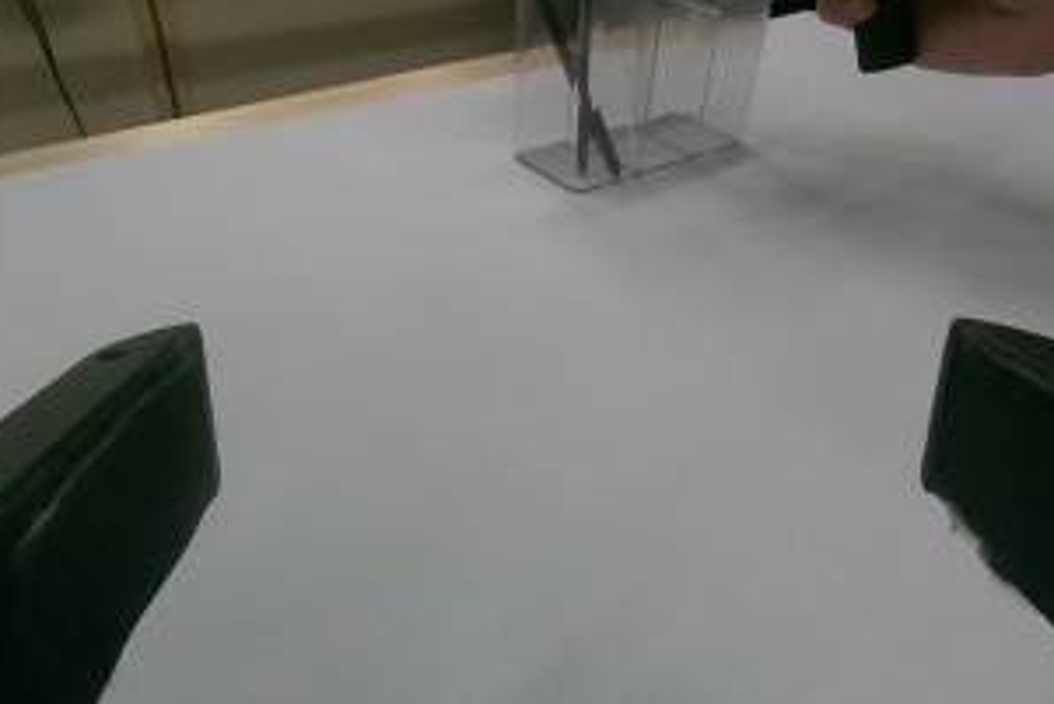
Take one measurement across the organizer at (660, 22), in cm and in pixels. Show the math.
Real size: about 12.9 cm
Opposite edges: (516, 68), (754, 68)
Size in the image = 754 - 516 = 238 px
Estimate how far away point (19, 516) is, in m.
0.061
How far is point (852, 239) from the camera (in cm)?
35.0
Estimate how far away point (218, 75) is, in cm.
150.3
